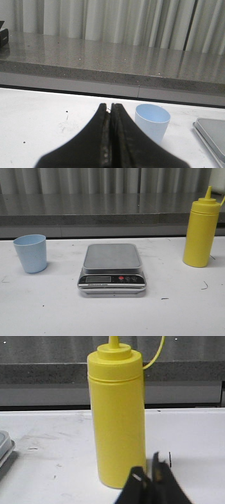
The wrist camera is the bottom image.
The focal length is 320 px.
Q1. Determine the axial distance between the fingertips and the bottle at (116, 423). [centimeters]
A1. 22.3 centimetres

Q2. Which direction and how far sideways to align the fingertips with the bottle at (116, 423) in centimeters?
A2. Left by 3.6 centimetres

